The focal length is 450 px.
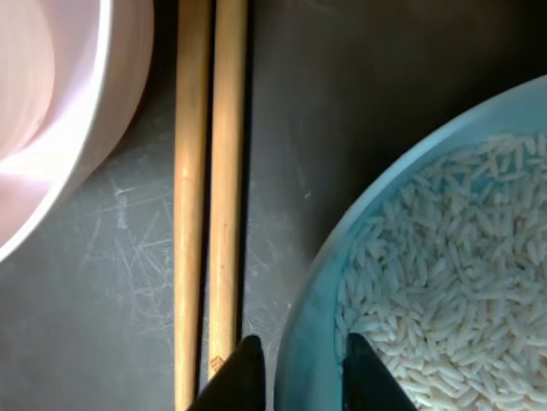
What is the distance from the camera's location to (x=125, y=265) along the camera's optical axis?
0.429 ft

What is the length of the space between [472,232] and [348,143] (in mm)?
38

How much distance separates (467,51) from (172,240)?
0.09m

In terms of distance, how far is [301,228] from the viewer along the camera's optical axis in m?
0.12

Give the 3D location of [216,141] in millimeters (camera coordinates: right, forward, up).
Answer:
(-14, 115, 16)

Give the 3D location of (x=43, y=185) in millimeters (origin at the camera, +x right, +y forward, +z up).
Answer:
(-62, 122, 5)

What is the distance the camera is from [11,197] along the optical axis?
0.12m

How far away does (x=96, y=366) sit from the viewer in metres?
0.14

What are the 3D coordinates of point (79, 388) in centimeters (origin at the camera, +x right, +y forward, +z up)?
(-6.1, 14.2, -5.8)

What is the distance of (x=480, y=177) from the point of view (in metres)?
0.10

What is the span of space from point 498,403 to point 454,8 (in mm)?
99

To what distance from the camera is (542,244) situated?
102 millimetres

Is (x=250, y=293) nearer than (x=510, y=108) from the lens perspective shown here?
No

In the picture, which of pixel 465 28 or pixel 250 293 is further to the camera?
pixel 250 293

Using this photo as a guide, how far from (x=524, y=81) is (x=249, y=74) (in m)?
0.07

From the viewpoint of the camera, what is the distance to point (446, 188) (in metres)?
0.10

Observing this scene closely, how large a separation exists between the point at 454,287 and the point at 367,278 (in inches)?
0.85

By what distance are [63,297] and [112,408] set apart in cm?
3.9

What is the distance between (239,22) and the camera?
0.357ft

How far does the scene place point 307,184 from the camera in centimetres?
11.9
